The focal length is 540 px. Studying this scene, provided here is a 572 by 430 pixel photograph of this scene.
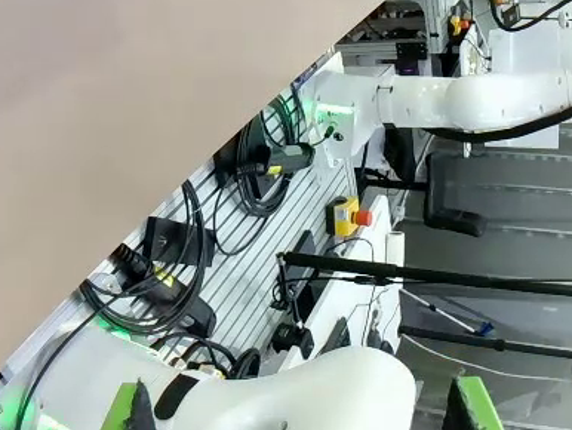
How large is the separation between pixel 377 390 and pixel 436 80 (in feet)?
2.527

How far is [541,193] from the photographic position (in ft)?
12.892

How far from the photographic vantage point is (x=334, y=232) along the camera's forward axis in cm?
127.9

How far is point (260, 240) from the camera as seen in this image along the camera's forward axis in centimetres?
99.1

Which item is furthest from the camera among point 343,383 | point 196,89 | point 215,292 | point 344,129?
point 344,129

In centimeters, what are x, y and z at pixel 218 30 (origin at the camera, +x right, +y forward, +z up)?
(-7.5, 57.5, 20.7)

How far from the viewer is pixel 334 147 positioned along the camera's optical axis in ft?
3.829

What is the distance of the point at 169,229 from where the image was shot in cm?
73.7

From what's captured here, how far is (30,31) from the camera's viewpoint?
0.363 m

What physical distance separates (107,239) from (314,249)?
764 mm

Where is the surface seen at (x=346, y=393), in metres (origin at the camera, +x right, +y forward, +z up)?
(0.053, 0.459, -0.159)

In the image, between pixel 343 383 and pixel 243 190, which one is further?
pixel 243 190

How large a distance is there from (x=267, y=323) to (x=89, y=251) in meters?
0.636

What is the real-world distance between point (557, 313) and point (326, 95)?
287.5 centimetres

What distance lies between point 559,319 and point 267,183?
9.848 feet

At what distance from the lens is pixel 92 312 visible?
0.614 m

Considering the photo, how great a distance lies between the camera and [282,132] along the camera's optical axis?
1035 mm

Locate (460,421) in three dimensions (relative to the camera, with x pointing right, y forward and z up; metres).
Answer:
(0.041, 0.116, -0.049)

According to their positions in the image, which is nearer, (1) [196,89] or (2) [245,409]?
(2) [245,409]

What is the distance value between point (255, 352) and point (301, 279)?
24.5 cm

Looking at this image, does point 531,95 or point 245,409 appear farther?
point 531,95

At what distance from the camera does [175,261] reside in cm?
74.1

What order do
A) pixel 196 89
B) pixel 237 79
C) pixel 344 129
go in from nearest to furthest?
pixel 196 89
pixel 237 79
pixel 344 129
